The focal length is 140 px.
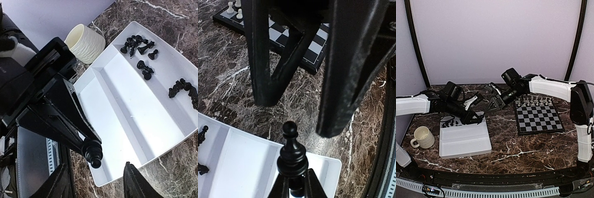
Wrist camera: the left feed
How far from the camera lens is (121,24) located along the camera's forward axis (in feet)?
1.231

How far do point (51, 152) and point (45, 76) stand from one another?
15.53 inches

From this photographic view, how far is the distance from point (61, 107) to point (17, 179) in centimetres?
76.6

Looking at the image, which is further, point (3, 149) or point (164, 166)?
point (3, 149)

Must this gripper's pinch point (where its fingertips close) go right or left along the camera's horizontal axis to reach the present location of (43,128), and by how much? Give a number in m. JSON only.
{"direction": "left", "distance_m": 0.046}

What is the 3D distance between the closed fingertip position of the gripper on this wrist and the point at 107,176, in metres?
0.209

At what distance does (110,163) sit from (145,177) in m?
0.084

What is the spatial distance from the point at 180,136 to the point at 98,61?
25.4cm

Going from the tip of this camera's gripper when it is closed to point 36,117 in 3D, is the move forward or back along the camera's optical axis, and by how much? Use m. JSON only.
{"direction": "forward", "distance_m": 0.018}

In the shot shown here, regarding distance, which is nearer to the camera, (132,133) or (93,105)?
(132,133)

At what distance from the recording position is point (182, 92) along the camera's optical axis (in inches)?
8.46

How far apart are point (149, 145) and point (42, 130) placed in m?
0.190

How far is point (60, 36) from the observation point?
1.903 feet

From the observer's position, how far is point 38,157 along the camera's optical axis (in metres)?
0.483

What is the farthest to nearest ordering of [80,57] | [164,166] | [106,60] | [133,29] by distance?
1. [80,57]
2. [106,60]
3. [133,29]
4. [164,166]

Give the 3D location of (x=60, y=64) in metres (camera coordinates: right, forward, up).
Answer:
(-0.037, 0.130, 0.034)

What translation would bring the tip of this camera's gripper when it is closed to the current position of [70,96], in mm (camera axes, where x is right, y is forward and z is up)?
(-22, 24, 54)

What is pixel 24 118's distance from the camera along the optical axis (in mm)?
108

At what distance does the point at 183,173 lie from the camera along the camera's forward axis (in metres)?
0.176

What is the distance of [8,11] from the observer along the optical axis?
1.304 ft

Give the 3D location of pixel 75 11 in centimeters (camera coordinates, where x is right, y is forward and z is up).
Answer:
(-9.4, 49.1, 35.2)

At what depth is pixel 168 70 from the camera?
0.243 meters

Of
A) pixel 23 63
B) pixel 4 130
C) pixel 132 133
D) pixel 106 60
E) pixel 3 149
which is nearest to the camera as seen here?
pixel 23 63

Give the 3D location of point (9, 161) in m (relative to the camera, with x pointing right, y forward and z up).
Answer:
(-0.643, 0.808, -0.451)

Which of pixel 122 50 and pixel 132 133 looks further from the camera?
pixel 122 50

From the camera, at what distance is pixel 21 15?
0.436m

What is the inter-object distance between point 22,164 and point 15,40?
2.355ft
